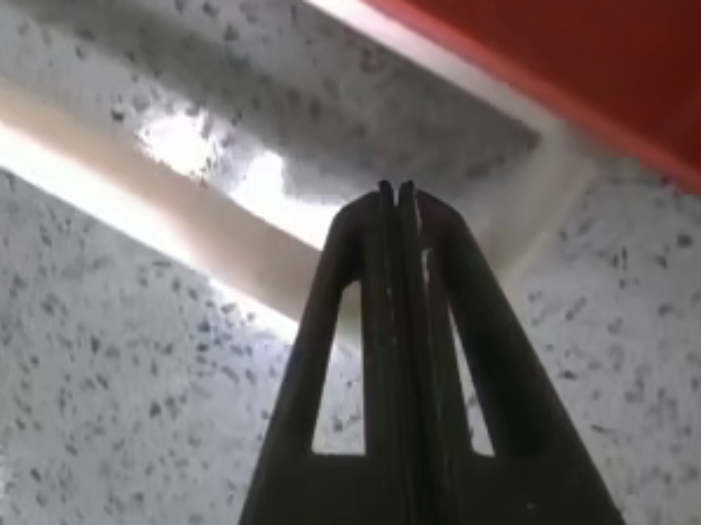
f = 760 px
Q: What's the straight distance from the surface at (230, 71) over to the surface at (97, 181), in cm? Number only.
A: 4.1
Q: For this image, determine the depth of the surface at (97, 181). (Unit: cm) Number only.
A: 12.8
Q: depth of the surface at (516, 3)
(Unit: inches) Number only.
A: 5.5
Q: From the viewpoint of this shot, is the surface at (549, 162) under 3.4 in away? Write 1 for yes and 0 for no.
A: 0
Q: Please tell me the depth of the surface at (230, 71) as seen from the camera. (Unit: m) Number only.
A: 0.154
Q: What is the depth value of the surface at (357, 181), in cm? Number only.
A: 16.1
